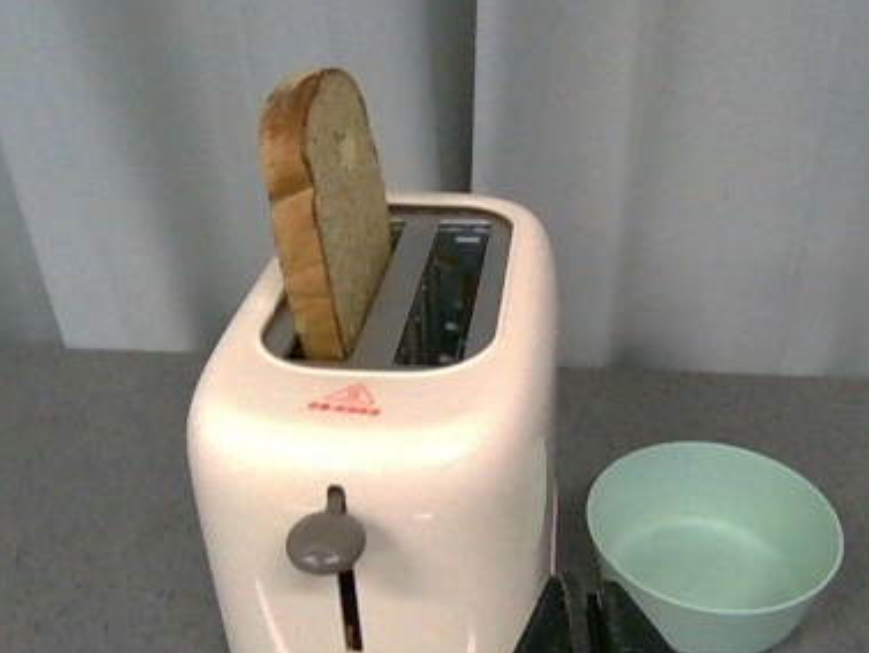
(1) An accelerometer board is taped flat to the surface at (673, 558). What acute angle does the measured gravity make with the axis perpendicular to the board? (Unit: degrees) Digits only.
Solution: 5
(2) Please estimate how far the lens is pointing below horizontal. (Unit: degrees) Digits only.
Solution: 27
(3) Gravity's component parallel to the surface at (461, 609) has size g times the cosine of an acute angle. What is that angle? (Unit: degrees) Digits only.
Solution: 1
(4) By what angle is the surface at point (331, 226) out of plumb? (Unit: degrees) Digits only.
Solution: 6
